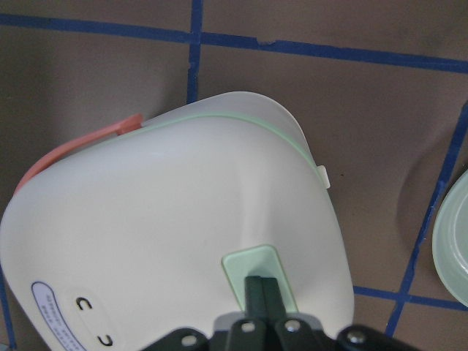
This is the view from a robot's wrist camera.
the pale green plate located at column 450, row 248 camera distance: 31 cm.
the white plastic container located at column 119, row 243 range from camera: 16 cm.
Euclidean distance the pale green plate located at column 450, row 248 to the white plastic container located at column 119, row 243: 30 cm.
